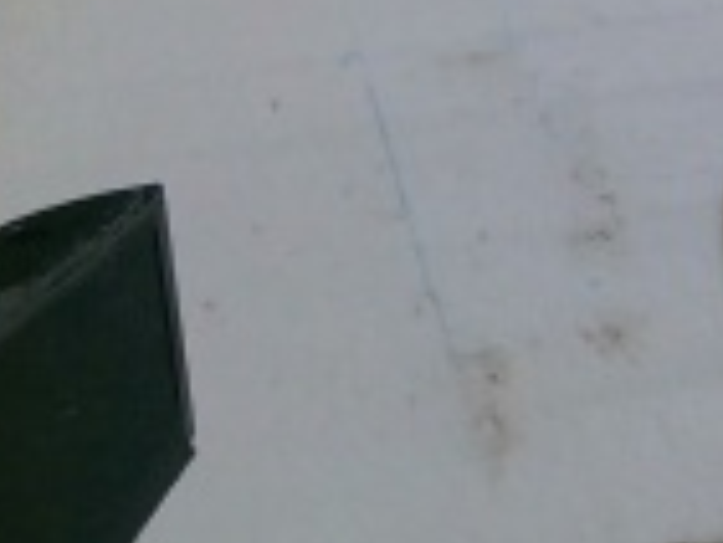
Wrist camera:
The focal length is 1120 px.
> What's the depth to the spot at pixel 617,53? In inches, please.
about 15.3 inches
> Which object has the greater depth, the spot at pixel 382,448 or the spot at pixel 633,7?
the spot at pixel 633,7
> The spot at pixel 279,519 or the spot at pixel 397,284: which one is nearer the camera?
the spot at pixel 279,519
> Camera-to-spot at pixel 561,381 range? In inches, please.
about 11.6 inches
